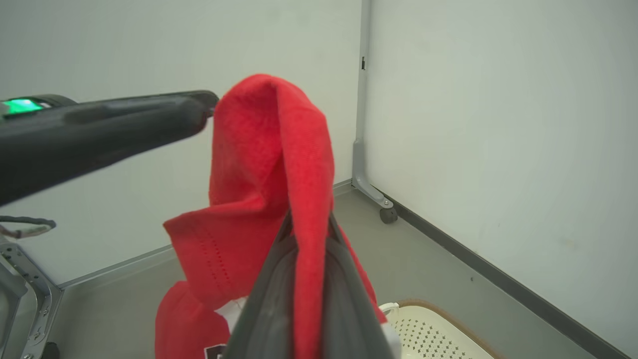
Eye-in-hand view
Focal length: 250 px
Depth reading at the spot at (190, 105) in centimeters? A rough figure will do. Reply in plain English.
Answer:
That's 9 centimetres.
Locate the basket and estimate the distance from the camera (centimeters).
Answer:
(434, 333), 45 centimetres
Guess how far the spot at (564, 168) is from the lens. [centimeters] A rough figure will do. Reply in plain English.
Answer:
43 centimetres.
